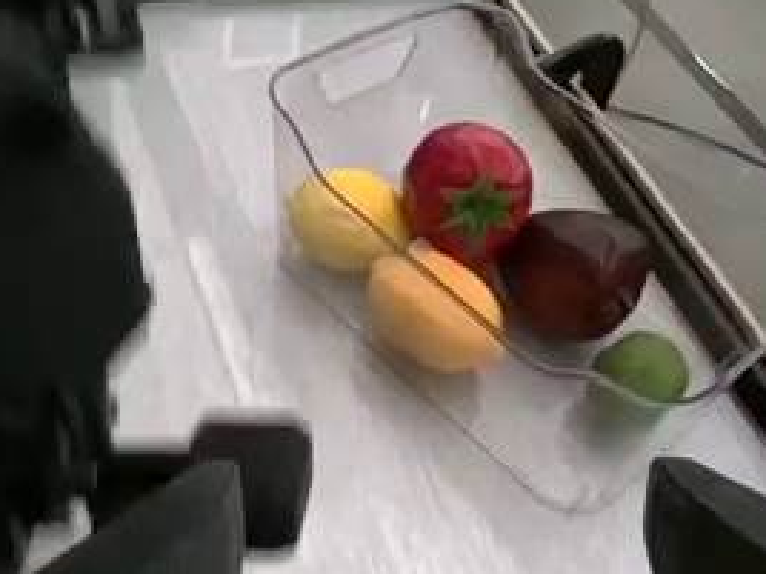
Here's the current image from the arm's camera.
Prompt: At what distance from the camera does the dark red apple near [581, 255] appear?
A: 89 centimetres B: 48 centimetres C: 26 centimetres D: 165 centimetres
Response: B

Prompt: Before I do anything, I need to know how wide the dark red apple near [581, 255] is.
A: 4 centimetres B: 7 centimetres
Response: B

